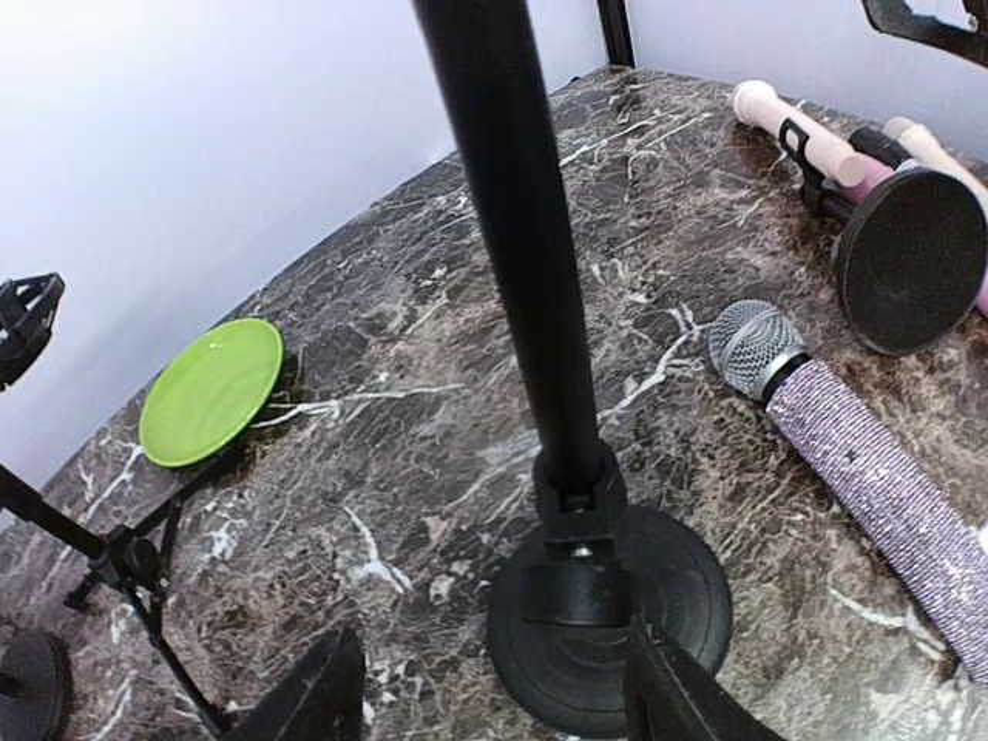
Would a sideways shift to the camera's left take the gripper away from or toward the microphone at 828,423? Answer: Away from.
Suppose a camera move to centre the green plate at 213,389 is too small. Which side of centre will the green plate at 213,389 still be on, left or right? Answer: Left.
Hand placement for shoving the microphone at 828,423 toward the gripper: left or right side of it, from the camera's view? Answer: Right.
